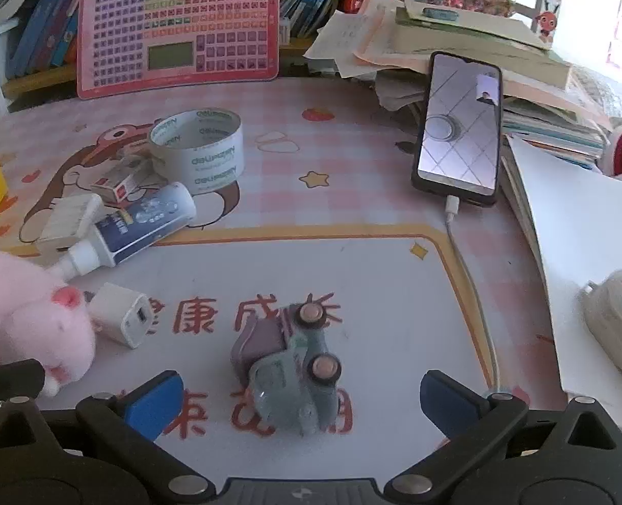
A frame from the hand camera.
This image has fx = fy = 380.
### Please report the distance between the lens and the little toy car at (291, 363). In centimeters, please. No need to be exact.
Looks like 16 centimeters.

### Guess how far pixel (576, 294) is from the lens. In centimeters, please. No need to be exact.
Approximately 22 centimeters.

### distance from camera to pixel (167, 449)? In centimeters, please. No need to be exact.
I'd estimate 16 centimeters.

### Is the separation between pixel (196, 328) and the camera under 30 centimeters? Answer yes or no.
yes

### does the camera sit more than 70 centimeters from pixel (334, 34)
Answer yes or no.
no

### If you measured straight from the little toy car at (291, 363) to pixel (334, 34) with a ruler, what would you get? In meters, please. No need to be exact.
Approximately 0.43 meters.

